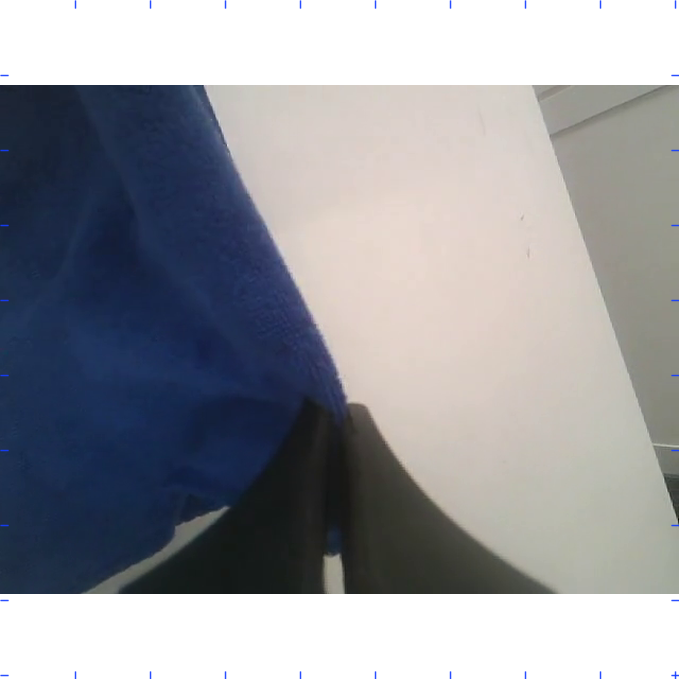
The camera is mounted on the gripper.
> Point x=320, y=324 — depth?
26.4 cm
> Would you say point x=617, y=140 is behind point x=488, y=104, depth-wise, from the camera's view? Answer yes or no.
yes
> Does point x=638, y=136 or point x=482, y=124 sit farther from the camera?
point x=638, y=136
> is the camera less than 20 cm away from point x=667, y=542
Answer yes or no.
no
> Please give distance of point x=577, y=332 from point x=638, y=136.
36.8 cm
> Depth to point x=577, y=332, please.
38.0 cm
